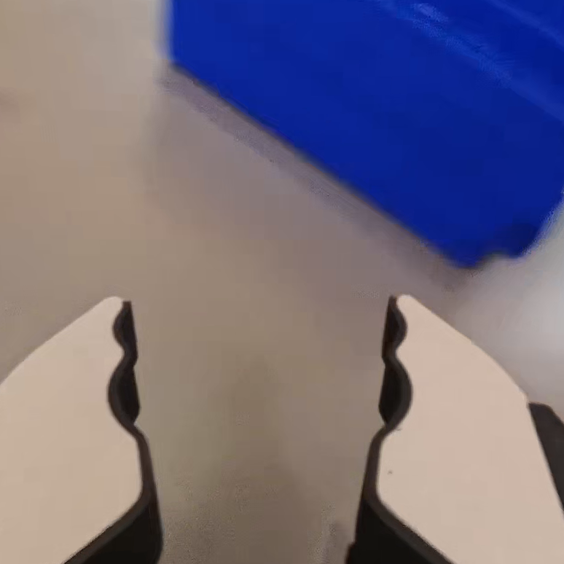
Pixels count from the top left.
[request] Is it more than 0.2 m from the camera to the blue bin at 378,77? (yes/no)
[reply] Yes.
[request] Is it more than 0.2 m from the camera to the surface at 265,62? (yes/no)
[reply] Yes.
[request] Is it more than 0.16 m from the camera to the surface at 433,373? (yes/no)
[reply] No.
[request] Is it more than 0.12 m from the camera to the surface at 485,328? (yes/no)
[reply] Yes.
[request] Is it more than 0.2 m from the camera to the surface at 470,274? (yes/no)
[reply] Yes.
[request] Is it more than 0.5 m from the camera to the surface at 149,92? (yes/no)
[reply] No.
